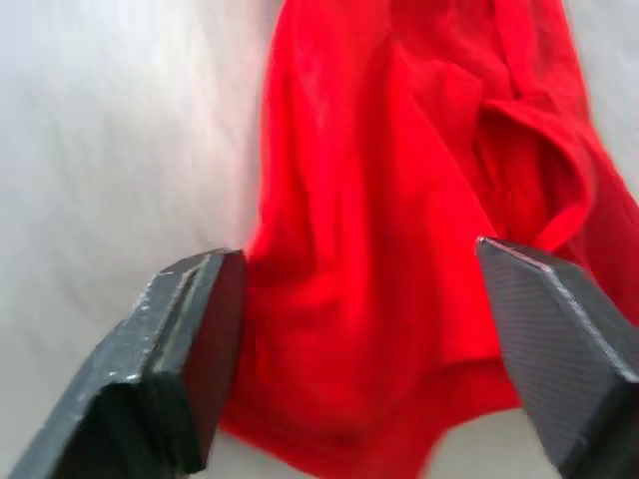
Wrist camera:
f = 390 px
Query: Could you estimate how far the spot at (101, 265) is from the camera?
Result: 0.084 m
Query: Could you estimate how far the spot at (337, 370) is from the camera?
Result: 0.094 m
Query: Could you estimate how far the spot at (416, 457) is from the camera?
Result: 0.100 m
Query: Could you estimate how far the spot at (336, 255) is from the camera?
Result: 0.104 m
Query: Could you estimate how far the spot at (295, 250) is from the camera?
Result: 0.103 m
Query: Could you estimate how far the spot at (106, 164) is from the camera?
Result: 0.092 m
